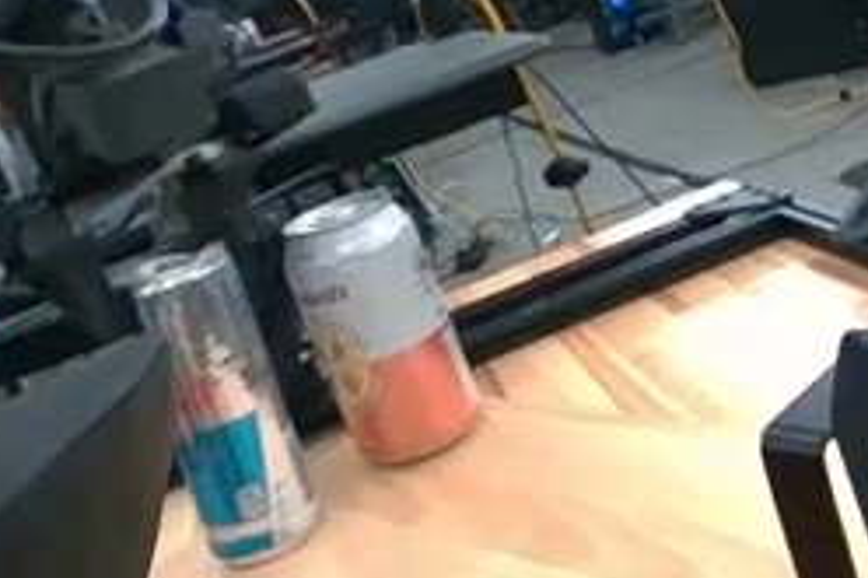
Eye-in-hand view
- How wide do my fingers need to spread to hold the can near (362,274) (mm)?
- Around 65 mm, I'd say.
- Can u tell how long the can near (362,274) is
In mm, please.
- Probably 130 mm.
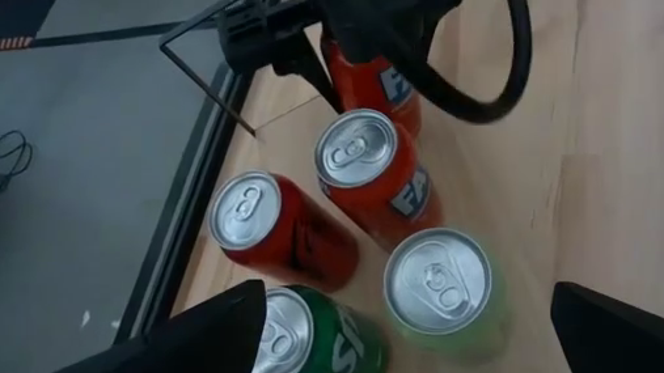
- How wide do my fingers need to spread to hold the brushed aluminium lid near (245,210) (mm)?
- Around 53 mm, I'd say.
